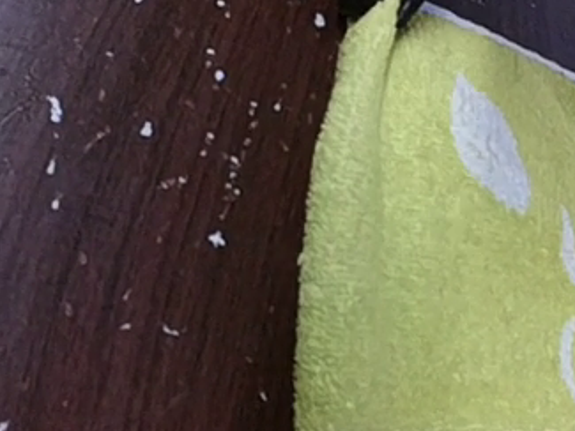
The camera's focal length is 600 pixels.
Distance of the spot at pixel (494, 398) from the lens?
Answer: Roughly 14.5cm.
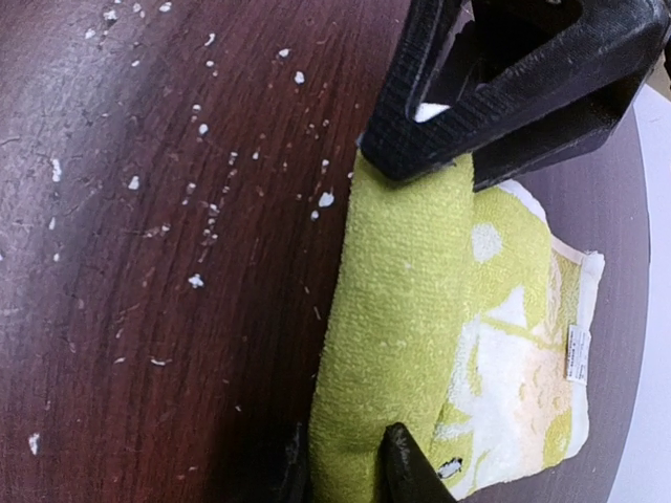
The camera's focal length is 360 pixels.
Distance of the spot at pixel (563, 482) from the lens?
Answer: Roughly 20.2cm.
